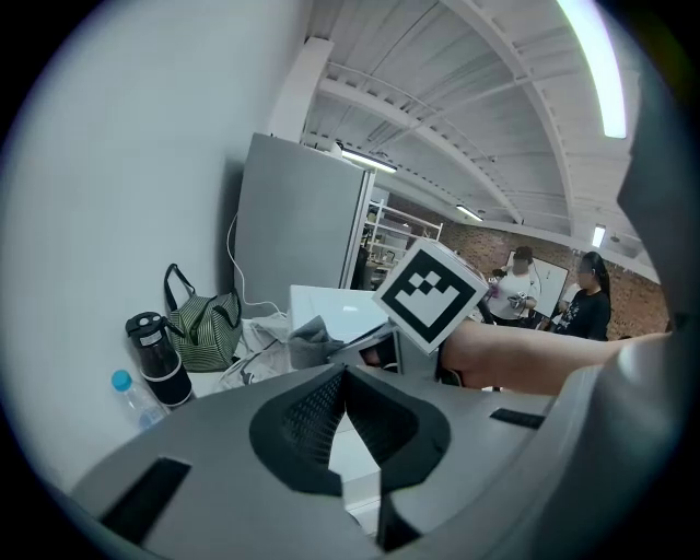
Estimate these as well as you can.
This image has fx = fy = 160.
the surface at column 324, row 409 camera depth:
75 mm
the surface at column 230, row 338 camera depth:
396 mm
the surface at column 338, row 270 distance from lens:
804 mm
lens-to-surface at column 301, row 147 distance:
566 mm
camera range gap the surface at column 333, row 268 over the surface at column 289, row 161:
221 mm
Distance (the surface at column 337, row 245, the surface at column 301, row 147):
461 mm
